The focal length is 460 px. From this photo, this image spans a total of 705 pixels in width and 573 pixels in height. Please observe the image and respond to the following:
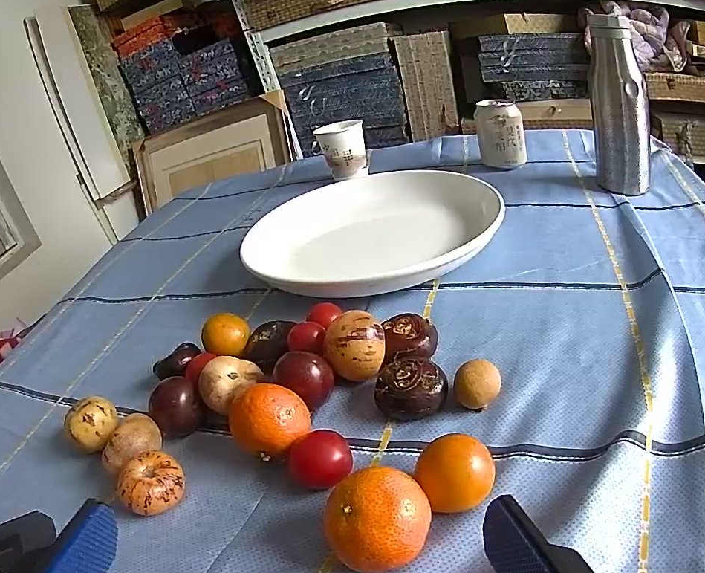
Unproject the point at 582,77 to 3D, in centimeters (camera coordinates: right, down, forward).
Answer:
(71.7, -67.7, 119.3)

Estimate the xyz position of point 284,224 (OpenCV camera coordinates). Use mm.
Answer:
(-75, -71, 506)

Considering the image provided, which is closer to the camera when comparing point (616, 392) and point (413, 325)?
point (616, 392)

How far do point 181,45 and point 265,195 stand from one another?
1.285m

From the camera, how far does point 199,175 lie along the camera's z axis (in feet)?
5.157

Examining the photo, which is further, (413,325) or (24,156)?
(24,156)

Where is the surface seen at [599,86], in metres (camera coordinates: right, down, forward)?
(0.280, -0.238, 0.430)

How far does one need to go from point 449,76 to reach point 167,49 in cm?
104.2

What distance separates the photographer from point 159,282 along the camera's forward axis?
52.4cm

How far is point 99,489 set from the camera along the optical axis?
0.250 meters

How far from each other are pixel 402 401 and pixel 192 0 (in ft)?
6.612

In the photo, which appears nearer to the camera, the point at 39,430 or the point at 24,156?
the point at 39,430

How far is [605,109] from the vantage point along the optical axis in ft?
1.438

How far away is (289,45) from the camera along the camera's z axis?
1403mm

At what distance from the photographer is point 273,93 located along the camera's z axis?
1429mm

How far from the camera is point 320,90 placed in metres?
1.461

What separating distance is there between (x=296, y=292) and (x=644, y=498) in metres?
0.292

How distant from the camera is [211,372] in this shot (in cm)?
28.3

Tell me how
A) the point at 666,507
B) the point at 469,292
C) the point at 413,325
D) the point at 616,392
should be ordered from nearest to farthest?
1. the point at 666,507
2. the point at 616,392
3. the point at 413,325
4. the point at 469,292

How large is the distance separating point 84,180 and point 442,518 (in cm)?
171.3

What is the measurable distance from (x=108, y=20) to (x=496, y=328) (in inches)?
77.75

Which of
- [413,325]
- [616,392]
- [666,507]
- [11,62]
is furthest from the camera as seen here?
[11,62]

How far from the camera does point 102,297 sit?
0.525 meters
